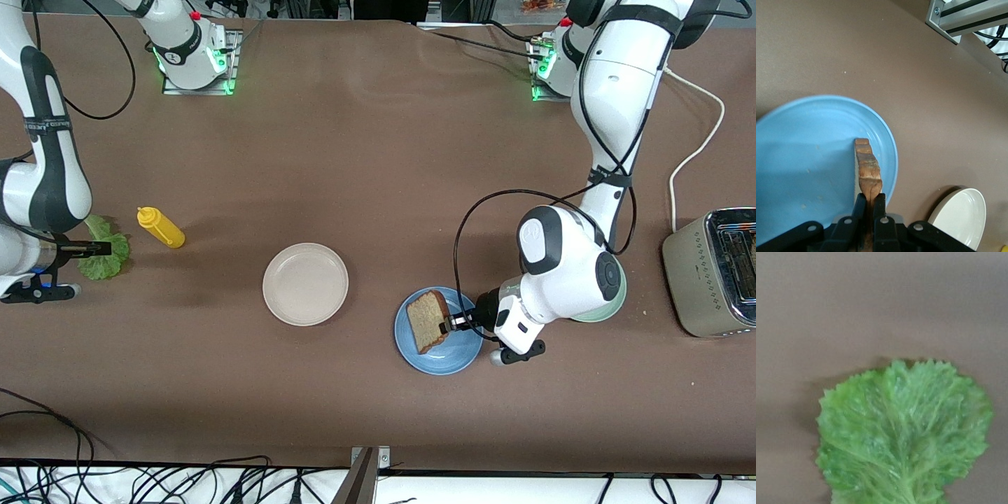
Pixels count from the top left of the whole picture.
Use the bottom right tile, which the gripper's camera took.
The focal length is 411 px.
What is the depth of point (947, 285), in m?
0.235
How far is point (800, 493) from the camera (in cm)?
28.9
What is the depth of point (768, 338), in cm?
23.8
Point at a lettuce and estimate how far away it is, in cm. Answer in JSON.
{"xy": [903, 454], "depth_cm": 25.8}
